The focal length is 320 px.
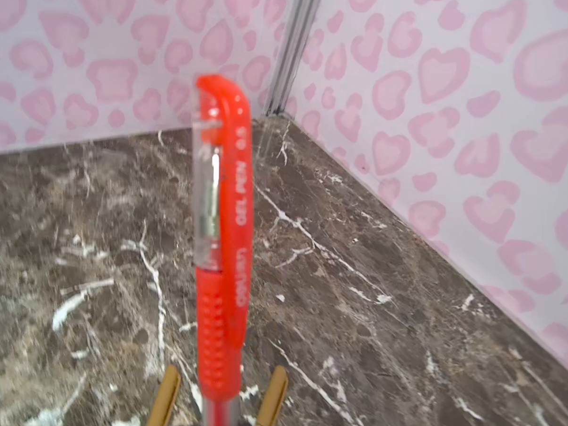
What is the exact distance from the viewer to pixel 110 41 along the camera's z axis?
0.500 meters

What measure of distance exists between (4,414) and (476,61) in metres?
0.669

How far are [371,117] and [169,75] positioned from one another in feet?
1.263

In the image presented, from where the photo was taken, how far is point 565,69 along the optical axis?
1.513 feet

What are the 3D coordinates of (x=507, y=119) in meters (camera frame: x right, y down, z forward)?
(0.285, -0.113, 0.505)

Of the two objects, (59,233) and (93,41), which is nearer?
(59,233)

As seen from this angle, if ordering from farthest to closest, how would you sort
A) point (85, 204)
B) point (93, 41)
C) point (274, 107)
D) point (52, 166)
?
1. point (274, 107)
2. point (93, 41)
3. point (52, 166)
4. point (85, 204)

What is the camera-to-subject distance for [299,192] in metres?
0.561

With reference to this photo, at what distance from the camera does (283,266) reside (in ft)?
1.418

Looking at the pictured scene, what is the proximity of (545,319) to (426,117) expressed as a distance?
1.028 ft

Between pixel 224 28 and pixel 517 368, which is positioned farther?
pixel 224 28

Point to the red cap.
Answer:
(226, 173)

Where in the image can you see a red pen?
(219,346)

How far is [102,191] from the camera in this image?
41.6cm

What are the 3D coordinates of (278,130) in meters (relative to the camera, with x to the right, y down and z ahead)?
(-0.019, -0.160, 0.693)

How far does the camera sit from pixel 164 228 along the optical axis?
16.08 inches

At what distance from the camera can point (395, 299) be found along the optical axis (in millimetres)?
457

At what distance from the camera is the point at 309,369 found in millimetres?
343

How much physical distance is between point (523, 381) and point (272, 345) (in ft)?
0.998
